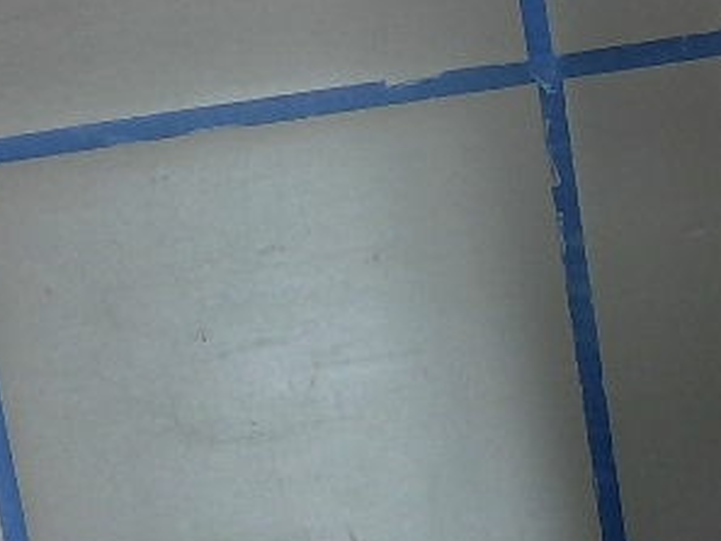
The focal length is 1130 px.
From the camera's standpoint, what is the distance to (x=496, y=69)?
43.6 centimetres

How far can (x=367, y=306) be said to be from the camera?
45.8cm

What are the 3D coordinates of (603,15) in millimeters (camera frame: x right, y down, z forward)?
(94, -100, 428)

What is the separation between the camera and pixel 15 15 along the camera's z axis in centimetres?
45.2

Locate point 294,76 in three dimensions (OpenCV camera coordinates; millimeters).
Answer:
(-26, -76, 444)

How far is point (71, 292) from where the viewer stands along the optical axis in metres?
0.469

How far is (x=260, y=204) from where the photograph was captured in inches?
17.90

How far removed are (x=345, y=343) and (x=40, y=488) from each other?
13.8 cm

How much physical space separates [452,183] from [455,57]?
5.0 cm

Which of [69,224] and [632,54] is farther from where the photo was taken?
[69,224]

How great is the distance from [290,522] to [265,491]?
0.054 feet

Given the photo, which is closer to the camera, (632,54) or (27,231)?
(632,54)

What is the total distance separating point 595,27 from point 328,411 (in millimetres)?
188

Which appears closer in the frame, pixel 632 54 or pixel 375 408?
pixel 632 54

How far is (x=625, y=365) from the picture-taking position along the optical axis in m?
0.451

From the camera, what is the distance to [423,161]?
44.5 cm

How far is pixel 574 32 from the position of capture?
430 mm

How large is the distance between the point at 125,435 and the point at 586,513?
0.624 feet

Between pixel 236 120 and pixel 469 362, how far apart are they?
0.134 m

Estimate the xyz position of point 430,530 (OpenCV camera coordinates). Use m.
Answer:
(0.029, 0.106, 0.471)

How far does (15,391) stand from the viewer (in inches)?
18.83
